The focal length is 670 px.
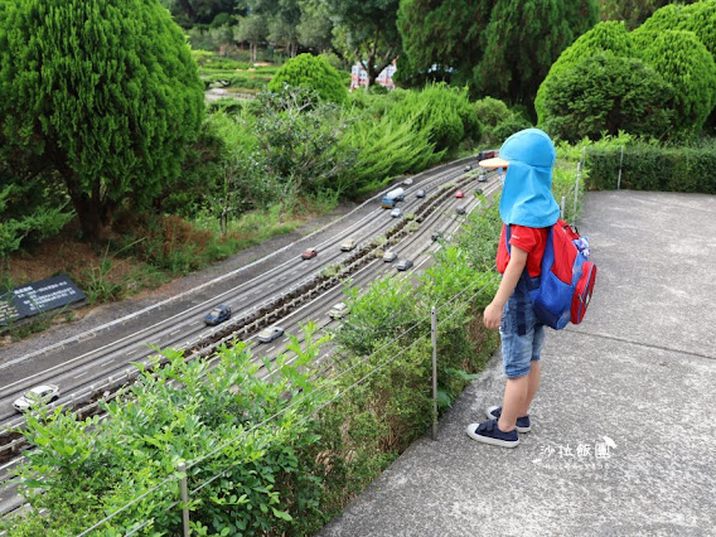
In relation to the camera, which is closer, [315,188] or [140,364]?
[140,364]

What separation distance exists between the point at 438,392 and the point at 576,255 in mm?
1299

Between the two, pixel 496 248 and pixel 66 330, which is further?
pixel 66 330

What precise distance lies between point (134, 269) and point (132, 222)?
3.82 feet

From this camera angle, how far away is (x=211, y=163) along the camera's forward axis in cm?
1176

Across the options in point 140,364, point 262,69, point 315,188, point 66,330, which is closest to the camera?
point 140,364

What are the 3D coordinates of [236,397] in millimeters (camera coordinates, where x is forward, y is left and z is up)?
(3154, 575, -611)

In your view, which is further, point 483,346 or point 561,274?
point 483,346

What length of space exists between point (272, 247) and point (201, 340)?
3.92 m

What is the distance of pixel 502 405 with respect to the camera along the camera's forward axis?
4431 millimetres

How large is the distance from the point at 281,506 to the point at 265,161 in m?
12.9

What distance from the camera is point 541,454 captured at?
404 centimetres

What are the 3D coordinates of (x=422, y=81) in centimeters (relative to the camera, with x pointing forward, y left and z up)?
(3300, -321, 926)

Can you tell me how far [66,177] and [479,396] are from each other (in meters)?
7.69

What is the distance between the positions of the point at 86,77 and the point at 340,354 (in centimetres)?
690

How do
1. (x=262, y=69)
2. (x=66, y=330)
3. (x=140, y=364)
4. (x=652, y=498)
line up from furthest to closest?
(x=262, y=69) > (x=66, y=330) > (x=652, y=498) > (x=140, y=364)

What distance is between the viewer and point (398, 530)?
10.9 feet

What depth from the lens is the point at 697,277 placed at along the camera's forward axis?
777cm

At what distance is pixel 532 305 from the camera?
12.2ft

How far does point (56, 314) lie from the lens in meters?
8.94

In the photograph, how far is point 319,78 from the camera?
2006 centimetres

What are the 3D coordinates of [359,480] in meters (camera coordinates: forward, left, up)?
(3.58, -0.01, -1.14)

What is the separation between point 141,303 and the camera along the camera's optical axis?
31.7ft
